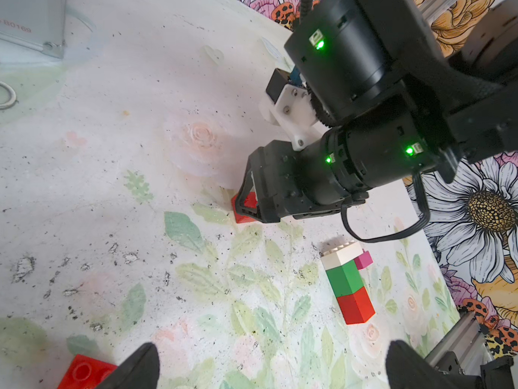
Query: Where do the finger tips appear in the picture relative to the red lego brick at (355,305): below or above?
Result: The finger tips appear below the red lego brick at (355,305) in the picture.
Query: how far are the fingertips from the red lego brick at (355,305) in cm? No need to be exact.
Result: 28 centimeters away.
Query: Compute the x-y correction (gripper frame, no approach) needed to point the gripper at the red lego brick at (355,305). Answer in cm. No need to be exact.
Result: Shift 11 centimeters right and 17 centimeters down.
